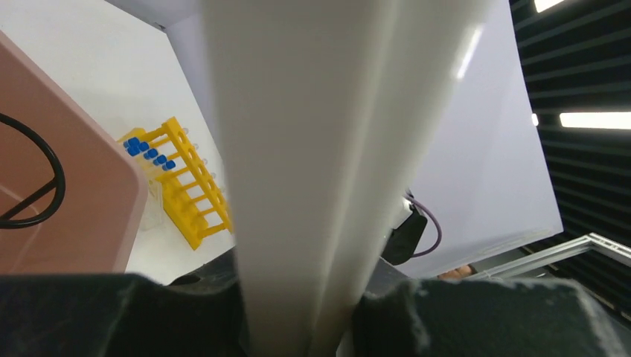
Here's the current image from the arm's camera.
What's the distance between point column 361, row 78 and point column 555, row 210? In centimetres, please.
129.0 centimetres

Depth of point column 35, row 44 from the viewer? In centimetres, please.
43.0 centimetres

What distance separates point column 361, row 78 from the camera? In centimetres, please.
4.5 centimetres

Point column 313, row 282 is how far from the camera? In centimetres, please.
6.2 centimetres

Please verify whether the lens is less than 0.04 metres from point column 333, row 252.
No

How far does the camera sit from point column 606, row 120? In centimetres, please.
223.2 centimetres

